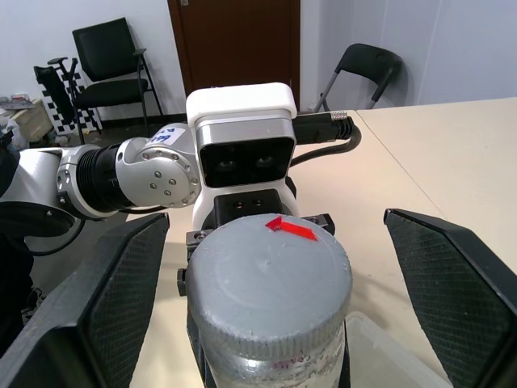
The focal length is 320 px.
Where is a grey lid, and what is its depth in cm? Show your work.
Location: (268, 291)
Opposite edges: (187, 286), (350, 286)
Span in the image = 350 - 187 = 163 px
Physical span: about 4.2 cm
Depth = focal length * physical span / span in the image = 320 * 4.2 / 163 = 8.2 cm
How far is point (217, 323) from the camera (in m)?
0.072
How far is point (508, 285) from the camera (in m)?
0.060
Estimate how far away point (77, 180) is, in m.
0.244
